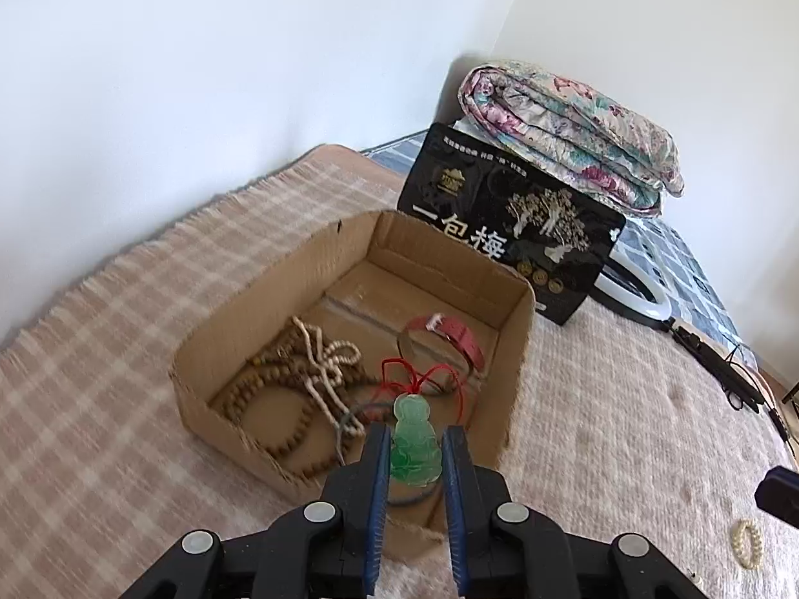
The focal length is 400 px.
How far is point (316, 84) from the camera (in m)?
0.471
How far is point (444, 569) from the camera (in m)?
0.205
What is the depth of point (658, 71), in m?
1.092
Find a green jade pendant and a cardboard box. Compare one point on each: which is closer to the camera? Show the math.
Green jade pendant: at (413, 447), depth ≈ 11.9 cm
Cardboard box: at (370, 272), depth ≈ 37.8 cm
Compare the depths: 11.9 < 37.8
Answer: green jade pendant
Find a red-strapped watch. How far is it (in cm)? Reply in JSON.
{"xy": [442, 325], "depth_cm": 26.9}
